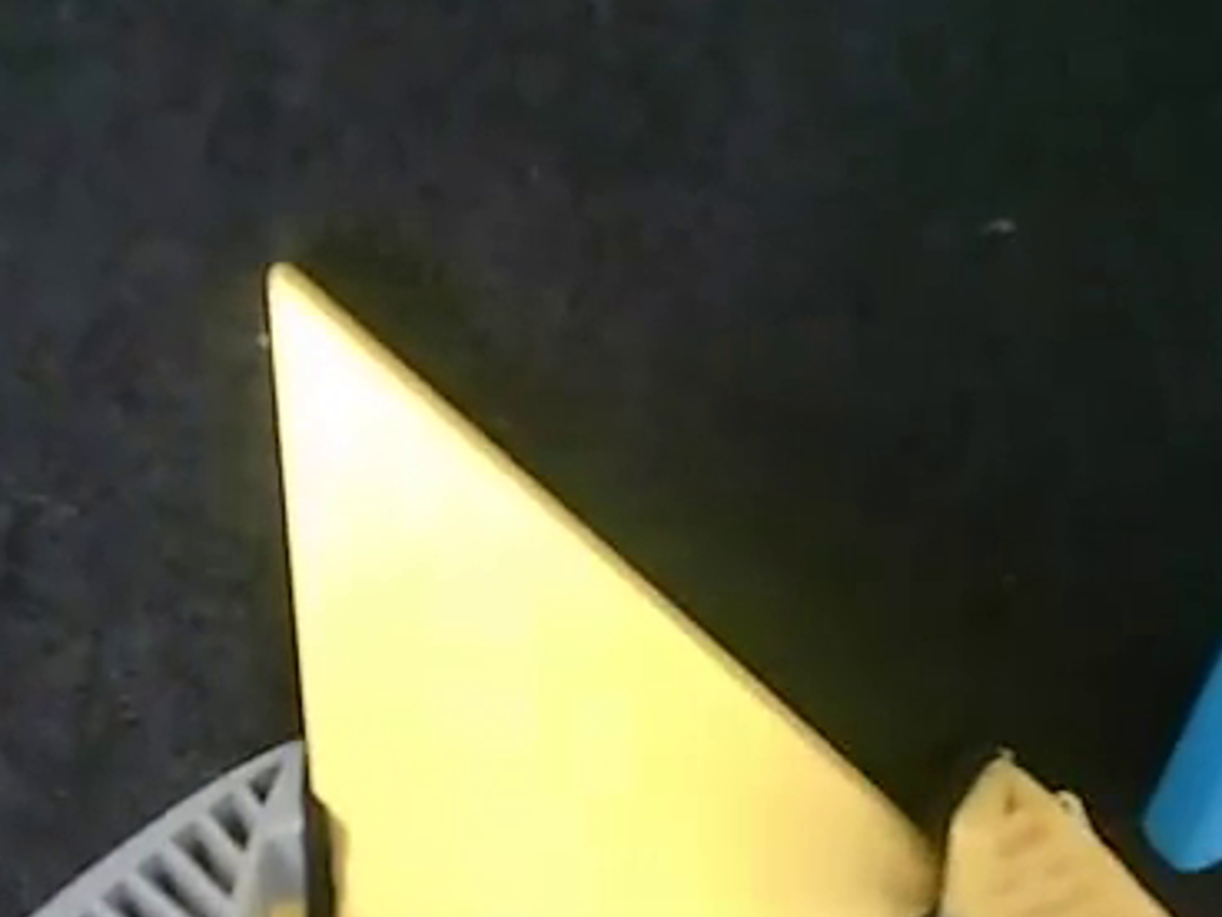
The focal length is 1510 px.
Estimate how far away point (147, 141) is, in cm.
10.0
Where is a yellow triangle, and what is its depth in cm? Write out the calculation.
Pixel: (612, 872)
Opposite edges: (333, 825), (862, 779)
Apparent size = √((862 - 333)² + (825 - 779)²) = 531 px
Real size ≈ 3.8 cm
Depth = focal length × real size / apparent size = 1510 × 3.8 / 531 = 10.8 cm
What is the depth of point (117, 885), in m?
0.103
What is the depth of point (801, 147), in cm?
9.9
